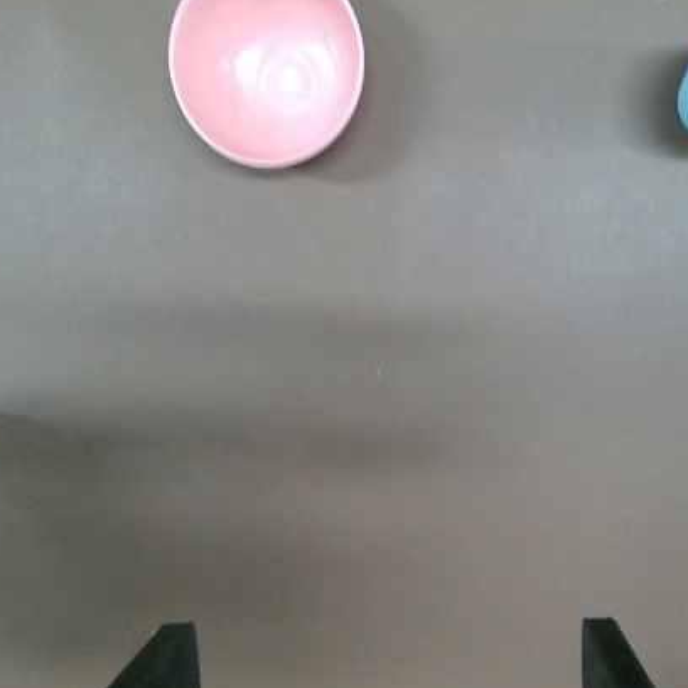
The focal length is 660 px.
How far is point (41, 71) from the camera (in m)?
0.498
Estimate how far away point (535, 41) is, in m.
0.461
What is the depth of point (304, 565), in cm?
56.2
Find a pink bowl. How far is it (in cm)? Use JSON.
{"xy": [265, 54], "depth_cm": 46.9}
